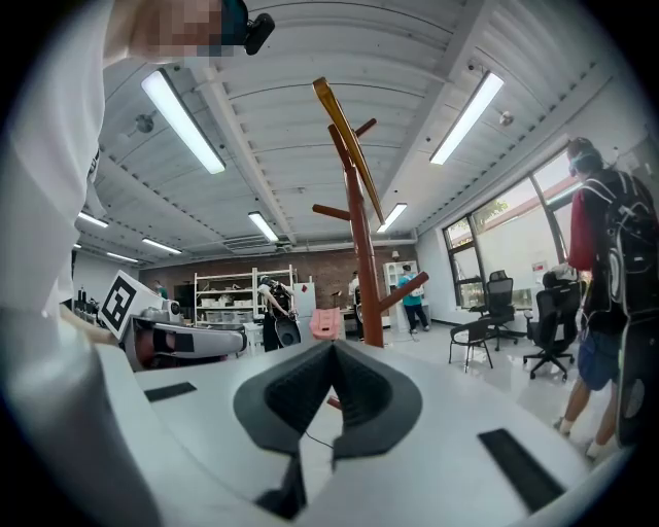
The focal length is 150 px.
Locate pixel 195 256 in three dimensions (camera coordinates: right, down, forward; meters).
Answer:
(-4.708, -0.242, 4.337)

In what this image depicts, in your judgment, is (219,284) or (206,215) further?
(219,284)

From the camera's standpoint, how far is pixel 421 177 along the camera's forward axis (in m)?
2.30

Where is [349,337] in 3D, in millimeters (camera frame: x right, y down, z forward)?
(424, 1782, 3563)

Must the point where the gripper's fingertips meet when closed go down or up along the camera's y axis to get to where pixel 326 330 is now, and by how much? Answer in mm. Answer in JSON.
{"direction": "down", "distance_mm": 1441}

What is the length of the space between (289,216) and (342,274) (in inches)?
86.87

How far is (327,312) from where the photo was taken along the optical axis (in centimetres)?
369.4

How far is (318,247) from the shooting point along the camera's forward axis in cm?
454.2

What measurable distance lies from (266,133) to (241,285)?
12.968 ft

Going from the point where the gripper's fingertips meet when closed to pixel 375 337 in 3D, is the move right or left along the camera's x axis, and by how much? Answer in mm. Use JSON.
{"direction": "right", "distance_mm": 80}

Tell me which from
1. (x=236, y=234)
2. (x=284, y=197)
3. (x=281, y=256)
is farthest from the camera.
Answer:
(x=281, y=256)

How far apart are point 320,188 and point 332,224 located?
1.49 metres

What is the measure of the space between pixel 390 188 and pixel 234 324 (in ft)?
15.41

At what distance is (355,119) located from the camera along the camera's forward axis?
135.4 cm

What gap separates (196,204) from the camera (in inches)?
90.53

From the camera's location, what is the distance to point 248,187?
224.5 cm

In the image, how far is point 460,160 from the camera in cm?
179.5

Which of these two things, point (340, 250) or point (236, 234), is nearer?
point (236, 234)

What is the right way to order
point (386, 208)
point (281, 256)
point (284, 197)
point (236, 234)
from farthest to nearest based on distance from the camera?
point (281, 256) > point (236, 234) > point (386, 208) > point (284, 197)

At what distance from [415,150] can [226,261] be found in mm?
5587

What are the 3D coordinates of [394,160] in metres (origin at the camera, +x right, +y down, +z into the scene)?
(0.911, -1.509, 1.926)

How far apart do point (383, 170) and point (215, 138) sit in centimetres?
235.3

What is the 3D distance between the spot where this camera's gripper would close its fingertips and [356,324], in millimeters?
3900

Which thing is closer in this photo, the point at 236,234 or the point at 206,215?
the point at 206,215

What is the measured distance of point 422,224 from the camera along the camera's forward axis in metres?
4.17

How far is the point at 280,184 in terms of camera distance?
91.11 inches

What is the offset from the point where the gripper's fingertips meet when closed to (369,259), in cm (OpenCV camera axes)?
(7.2, -6.0, 16.3)
